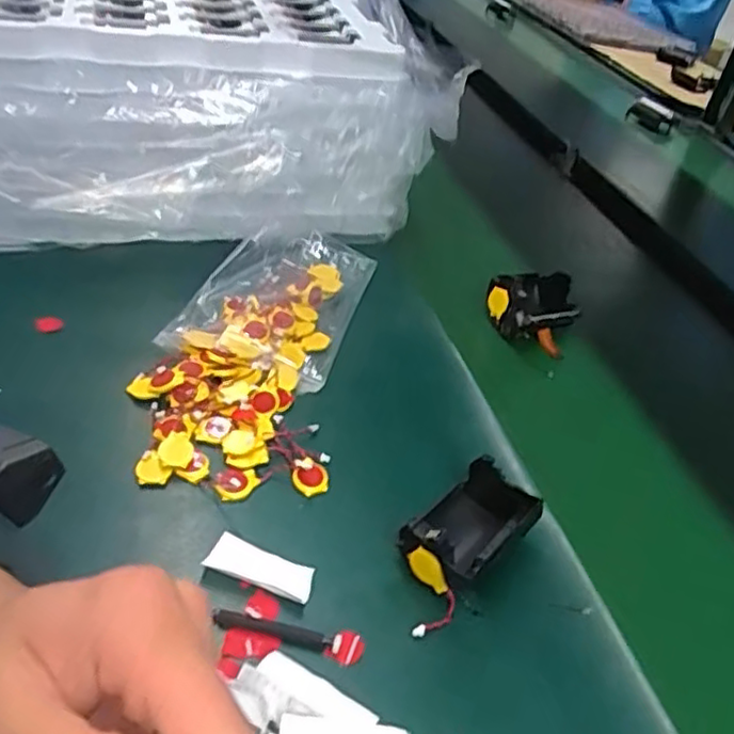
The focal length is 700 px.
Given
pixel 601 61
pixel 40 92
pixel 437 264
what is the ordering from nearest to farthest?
1. pixel 40 92
2. pixel 437 264
3. pixel 601 61

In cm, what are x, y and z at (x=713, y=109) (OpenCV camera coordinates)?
(52.5, -39.1, 106.6)

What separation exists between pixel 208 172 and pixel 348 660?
0.377 metres

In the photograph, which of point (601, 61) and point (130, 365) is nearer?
point (130, 365)

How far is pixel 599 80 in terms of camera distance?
1.336m

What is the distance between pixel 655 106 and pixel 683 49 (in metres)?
0.424

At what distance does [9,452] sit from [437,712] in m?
0.220

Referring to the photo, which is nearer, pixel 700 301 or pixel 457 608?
pixel 457 608

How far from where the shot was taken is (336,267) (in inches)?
23.07

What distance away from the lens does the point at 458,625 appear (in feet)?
1.157

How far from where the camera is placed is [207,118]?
53.3 cm

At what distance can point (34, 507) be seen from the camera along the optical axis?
30.1 cm

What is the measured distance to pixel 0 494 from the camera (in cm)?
28.7

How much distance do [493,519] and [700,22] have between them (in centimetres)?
183.4

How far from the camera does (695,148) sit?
40.88 inches

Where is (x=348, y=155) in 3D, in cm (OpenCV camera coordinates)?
(-1.5, -17.4, 57.6)

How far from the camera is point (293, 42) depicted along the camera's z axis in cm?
56.7

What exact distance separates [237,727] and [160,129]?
0.460 metres

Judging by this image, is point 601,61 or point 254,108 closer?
point 254,108

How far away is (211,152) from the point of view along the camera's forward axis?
553 mm

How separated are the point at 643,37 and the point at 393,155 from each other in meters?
1.231

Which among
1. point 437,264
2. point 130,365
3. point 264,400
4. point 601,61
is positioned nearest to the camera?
point 264,400

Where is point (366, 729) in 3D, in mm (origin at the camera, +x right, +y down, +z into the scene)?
(0, 152, 294)
